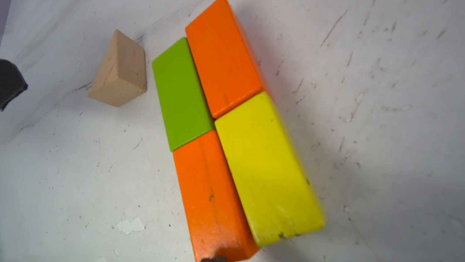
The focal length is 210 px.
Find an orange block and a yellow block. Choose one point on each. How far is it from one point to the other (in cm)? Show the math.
Orange block: at (216, 218), depth ≈ 10.0 cm
Yellow block: at (281, 205), depth ≈ 8.6 cm
Offset in the image plane ≈ 2.9 cm
Depth offset = 10.0 − 8.6 = 1.4 cm
Straight-line distance = √(offset in the image plane² + depth offset²) = √(2.9² + 1.4²) = 3.2 cm
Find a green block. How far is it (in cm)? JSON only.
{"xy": [187, 117], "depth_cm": 11.7}
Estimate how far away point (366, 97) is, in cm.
10.1
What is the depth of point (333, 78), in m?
0.109
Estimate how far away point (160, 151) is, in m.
0.165
